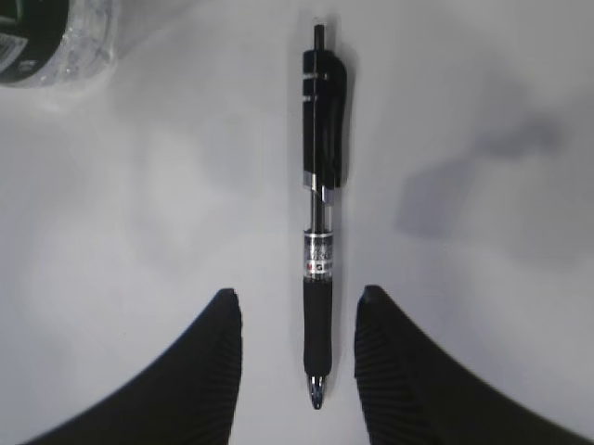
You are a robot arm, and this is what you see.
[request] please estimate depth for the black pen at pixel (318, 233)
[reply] Relative to the camera, the black pen at pixel (318, 233) sits at a depth of 17.4 cm.
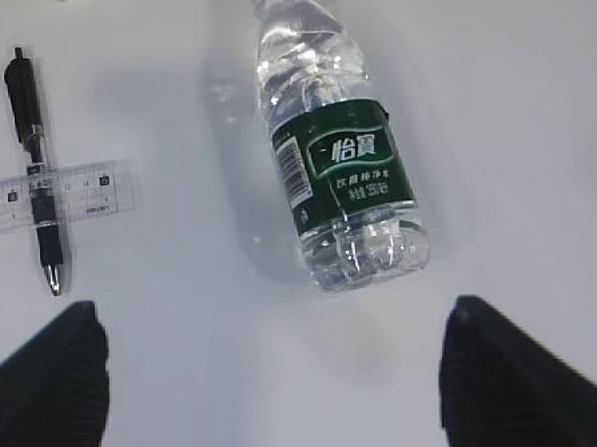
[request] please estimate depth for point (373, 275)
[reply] Relative to the camera, point (373, 275) sits at a depth of 30.0 cm.
